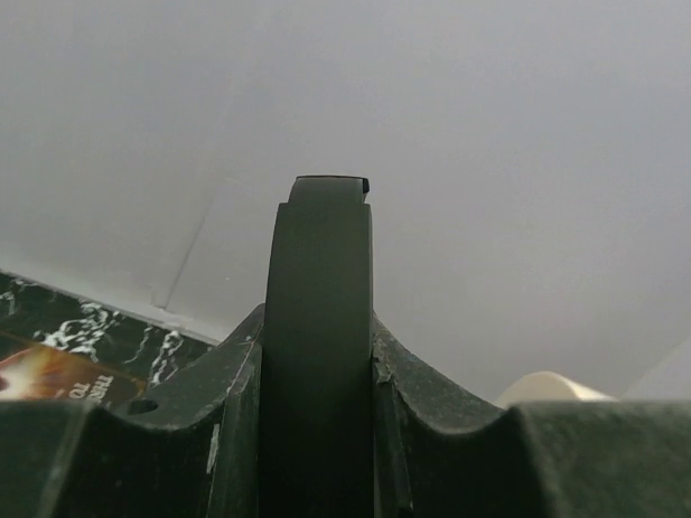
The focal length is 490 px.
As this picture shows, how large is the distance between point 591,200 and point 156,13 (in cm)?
60.8

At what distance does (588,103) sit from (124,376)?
26.42 inches

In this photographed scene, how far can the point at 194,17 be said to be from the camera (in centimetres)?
52.5

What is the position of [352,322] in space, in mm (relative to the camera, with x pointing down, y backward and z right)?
(15, -112, 1)

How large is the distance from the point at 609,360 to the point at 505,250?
1.053 feet

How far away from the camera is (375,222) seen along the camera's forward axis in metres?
0.672

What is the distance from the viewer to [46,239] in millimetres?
629

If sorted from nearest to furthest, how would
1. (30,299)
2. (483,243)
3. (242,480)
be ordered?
1. (242,480)
2. (30,299)
3. (483,243)

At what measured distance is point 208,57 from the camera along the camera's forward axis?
0.547 meters

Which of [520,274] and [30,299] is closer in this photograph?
[30,299]

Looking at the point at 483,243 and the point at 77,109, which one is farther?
the point at 483,243

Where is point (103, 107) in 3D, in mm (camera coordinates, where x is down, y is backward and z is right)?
(-179, -559, -287)

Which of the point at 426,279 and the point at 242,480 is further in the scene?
the point at 426,279

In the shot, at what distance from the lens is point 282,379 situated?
10.6 centimetres

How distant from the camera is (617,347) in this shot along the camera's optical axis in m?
0.835

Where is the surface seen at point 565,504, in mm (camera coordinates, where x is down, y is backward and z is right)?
(18, -35, 16)

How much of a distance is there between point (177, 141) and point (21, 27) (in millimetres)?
198

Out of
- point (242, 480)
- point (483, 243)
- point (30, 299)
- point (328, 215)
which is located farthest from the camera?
point (483, 243)

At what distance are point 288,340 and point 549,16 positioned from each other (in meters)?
0.601

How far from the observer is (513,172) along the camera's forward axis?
659 millimetres

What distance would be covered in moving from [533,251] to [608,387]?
0.350m

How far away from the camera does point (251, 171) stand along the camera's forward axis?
618 mm

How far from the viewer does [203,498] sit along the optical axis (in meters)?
0.071
